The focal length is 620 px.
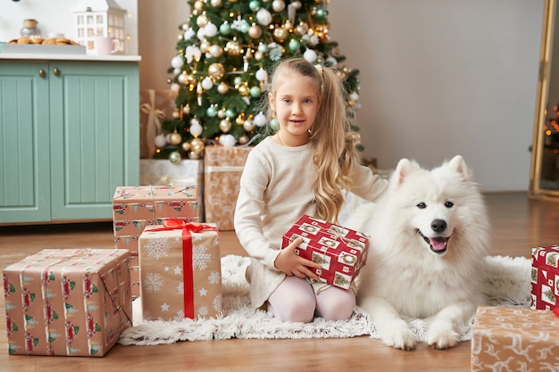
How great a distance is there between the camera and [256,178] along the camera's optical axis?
2.18 m

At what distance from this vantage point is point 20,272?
171 centimetres

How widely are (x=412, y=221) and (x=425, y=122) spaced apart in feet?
11.4

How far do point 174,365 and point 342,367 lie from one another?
46cm

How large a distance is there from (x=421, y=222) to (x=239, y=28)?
2199 mm

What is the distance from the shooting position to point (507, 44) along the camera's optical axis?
5.42m

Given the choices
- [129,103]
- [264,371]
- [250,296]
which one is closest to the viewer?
[264,371]

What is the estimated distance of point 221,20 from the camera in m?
3.76

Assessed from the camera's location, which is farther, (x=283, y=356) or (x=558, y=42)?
(x=558, y=42)

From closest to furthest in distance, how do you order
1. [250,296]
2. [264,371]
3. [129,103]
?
[264,371] → [250,296] → [129,103]

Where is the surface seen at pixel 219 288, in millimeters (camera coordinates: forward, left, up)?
(2004, 194, -331)

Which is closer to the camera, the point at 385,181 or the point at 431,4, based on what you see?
the point at 385,181

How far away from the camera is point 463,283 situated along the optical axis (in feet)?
6.57

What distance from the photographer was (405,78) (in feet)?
16.9

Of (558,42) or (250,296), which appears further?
(558,42)

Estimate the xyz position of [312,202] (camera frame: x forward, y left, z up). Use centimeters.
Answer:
(227, -12, -6)

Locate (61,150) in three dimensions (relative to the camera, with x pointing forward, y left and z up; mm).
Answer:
(3502, 1229, 201)

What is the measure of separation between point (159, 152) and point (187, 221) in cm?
171

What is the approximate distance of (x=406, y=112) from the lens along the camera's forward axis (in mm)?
5199

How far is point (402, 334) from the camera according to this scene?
71.4 inches

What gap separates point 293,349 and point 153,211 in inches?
29.8

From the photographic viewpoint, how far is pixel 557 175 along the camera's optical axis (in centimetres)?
512

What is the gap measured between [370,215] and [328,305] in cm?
44
